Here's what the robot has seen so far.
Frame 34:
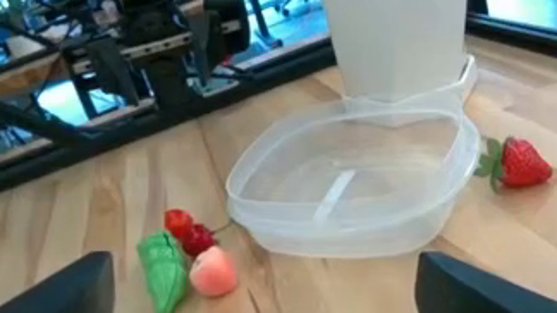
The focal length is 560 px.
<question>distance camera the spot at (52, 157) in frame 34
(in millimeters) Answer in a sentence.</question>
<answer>From where the picture was taken, the spot at (52, 157) in frame 34 is about 709mm away.</answer>
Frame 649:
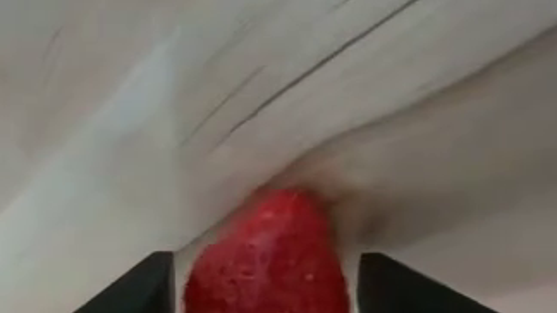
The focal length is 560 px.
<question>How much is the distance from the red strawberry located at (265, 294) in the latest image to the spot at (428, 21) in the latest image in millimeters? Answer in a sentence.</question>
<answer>Going straight from the red strawberry located at (265, 294) in the latest image to the spot at (428, 21) in the latest image covers 52mm.</answer>
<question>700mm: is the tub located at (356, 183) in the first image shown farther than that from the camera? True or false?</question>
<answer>False</answer>
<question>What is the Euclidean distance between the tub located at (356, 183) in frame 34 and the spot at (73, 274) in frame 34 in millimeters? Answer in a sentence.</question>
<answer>From the tub located at (356, 183) in frame 34 to the spot at (73, 274) in frame 34 it is 377mm.</answer>
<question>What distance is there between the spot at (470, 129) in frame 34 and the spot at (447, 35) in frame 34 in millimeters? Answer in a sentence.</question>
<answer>Measured in 3D, the distance from the spot at (470, 129) in frame 34 to the spot at (447, 35) in frame 34 is 152mm.</answer>
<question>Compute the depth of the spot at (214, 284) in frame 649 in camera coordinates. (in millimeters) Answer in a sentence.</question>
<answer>Measured from the camera, the spot at (214, 284) in frame 649 is 100mm away.</answer>
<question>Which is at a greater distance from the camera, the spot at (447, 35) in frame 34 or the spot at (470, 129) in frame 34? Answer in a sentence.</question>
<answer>Measured from the camera, the farther of the spot at (447, 35) in frame 34 and the spot at (470, 129) in frame 34 is the spot at (447, 35) in frame 34.</answer>
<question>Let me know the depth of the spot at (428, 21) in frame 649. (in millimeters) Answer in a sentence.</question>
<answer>The camera is separated from the spot at (428, 21) in frame 649 by 73mm.</answer>
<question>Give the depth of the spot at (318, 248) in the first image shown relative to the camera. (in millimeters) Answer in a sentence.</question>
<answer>The photo places the spot at (318, 248) in the first image shown at a depth of 358mm.</answer>
